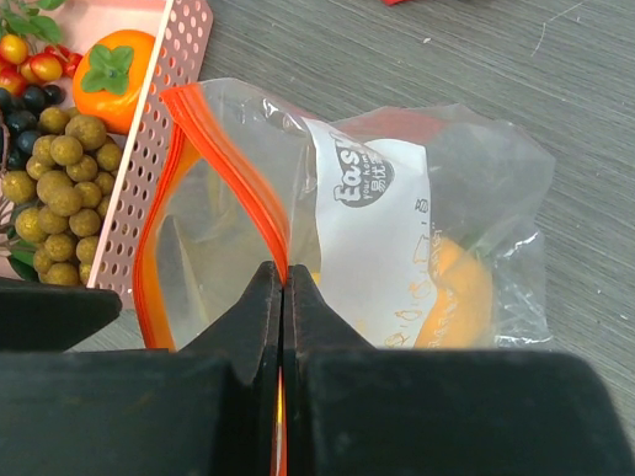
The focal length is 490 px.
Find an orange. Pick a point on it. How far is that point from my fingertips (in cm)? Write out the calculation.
Where the fingertips would meet: pixel (282, 273), depth ~ 14.9 cm
Orange: pixel (115, 108), depth ~ 36.8 cm
Ahead = object depth - fingertip depth = 36.8 - 14.9 = 21.9 cm
Right of the fingertips ~ -13.2 cm
Down from the fingertips ~ -10.0 cm
Distance = sqrt(ahead**2 + right**2 + down**2) = sqrt(21.9**2 + (-13.2)**2 + (-10.0)**2) = 27.5 cm
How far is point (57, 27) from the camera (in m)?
0.445
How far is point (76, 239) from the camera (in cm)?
36.1
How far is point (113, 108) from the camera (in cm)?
36.9
